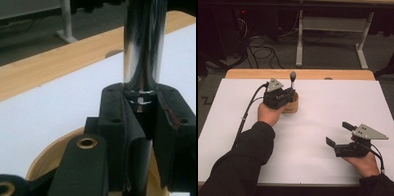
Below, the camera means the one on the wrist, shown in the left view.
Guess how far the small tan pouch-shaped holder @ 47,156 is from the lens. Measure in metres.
Depth: 0.13 m.
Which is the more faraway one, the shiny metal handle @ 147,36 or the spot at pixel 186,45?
That would be the spot at pixel 186,45.
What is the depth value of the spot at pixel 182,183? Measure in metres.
0.08 m from the camera.
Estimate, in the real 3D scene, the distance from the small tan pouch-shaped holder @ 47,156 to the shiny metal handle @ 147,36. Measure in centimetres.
Somewhere around 8 cm.
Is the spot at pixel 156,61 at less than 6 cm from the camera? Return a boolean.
False
